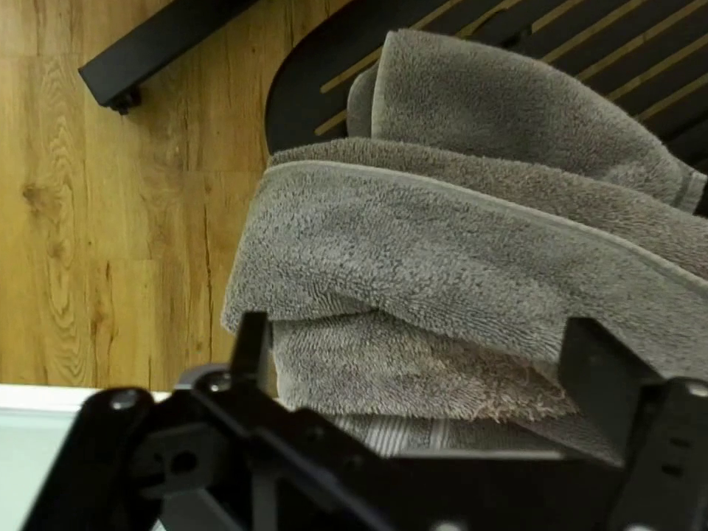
### What's the distance from my viewpoint to the point at x=224, y=158? Round it.
91 cm

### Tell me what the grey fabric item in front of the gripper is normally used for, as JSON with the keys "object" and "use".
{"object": "towel", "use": "drying the body, hands or other wet things"}

### Camera-to-point at x=300, y=23 range? Round it.
89 cm

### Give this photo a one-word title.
Towels

### In this picture, how far from the camera is the point at x=334, y=287? Round it.
29 cm

### Camera distance of the point at x=699, y=204? Round it.
44 cm

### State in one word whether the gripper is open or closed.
Open

